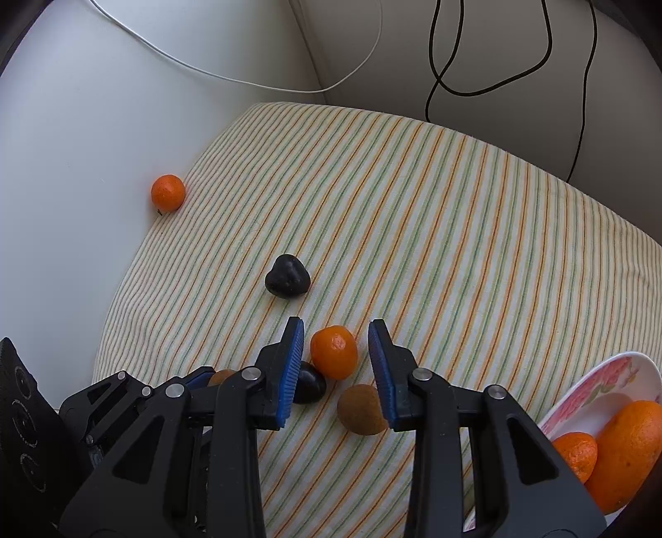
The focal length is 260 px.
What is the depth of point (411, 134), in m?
0.175
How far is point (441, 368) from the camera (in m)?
0.115
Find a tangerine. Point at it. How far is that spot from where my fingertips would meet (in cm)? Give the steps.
Where the fingertips would meet: at (334, 331), depth ≈ 12.9 cm
Tangerine: at (334, 352), depth ≈ 11.7 cm
Ahead = object depth - fingertip depth = 11.7 - 12.9 = -1.2 cm
Right of the fingertips ≈ 0.0 cm
Down from the fingertips ≈ 0.7 cm
Total distance = sqrt(ahead^2 + right^2 + down^2) = sqrt((-1.2)^2 + 0.0^2 + 0.7^2) = 1.4 cm
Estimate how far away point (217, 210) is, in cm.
19.6
